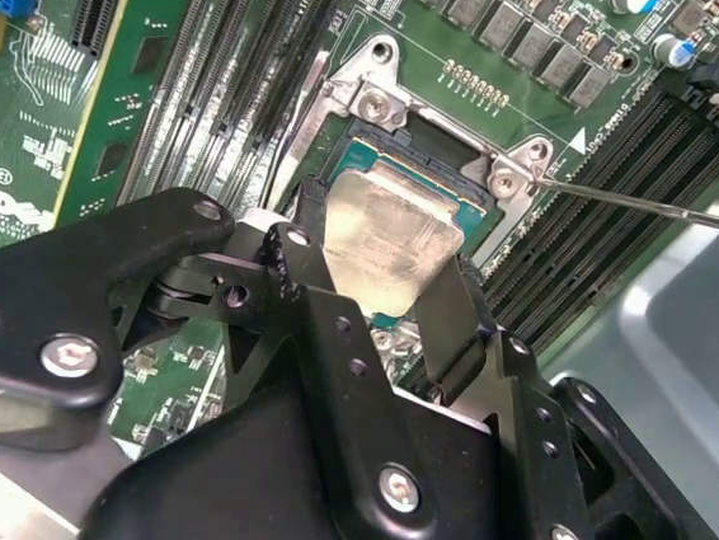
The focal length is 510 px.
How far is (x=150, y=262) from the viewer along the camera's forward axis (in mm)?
84

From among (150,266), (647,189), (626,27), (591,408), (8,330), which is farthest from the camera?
(647,189)

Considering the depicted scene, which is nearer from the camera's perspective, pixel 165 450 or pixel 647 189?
pixel 165 450

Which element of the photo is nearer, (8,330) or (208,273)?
(8,330)

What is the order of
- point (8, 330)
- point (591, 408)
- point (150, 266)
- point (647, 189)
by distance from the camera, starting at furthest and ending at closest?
1. point (647, 189)
2. point (591, 408)
3. point (150, 266)
4. point (8, 330)

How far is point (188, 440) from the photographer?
0.06m

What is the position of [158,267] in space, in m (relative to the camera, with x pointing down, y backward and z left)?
(0.000, -0.087, 0.035)

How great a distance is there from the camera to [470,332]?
129 mm

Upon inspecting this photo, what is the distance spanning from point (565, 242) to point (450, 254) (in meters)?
0.05

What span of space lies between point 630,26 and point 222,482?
5.88 inches

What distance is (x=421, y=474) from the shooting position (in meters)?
0.07

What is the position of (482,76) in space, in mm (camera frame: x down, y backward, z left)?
(-54, -142, -34)

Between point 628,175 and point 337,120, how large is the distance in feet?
0.30

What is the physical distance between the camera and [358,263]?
153mm

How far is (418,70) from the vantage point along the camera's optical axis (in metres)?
0.14

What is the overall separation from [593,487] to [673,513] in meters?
0.01

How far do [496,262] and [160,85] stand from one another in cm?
11.9

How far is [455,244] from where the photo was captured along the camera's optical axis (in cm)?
15.0

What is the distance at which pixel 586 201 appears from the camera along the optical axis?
16.3 cm

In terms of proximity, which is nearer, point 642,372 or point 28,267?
point 28,267

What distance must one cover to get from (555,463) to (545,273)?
10.2cm

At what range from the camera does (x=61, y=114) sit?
14.2 centimetres

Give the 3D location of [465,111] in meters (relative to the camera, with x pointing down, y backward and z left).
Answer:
(-0.046, -0.147, -0.031)
